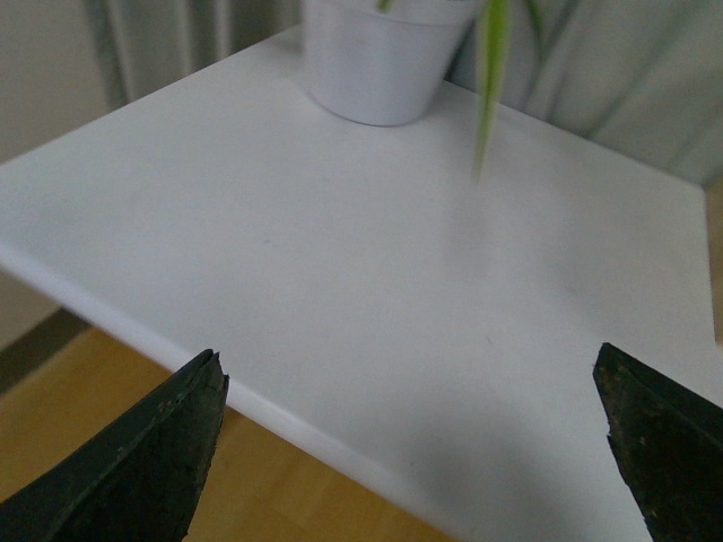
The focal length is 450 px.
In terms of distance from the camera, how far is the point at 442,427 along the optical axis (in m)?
0.268

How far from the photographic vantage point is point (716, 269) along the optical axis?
419 millimetres

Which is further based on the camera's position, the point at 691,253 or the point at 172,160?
the point at 691,253

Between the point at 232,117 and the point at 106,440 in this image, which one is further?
the point at 232,117

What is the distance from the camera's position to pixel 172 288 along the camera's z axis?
29.8cm

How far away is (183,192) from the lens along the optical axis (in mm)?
365

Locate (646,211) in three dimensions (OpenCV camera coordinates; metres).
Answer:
(0.316, -0.073, 0.495)

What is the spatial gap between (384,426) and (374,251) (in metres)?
0.147

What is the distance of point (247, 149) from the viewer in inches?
16.61

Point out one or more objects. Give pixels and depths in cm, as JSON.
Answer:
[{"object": "white pot", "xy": [379, 57], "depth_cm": 40.6}]

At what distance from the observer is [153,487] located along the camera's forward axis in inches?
2.85

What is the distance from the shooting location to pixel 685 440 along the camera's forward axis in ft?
0.240

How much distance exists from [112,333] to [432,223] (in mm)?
263

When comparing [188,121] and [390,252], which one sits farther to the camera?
[188,121]

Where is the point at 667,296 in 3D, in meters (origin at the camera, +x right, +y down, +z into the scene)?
(0.274, 0.017, 0.399)

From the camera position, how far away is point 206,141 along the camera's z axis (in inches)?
16.43

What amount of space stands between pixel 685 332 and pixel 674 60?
283 millimetres

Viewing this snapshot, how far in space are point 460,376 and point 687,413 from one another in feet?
0.740
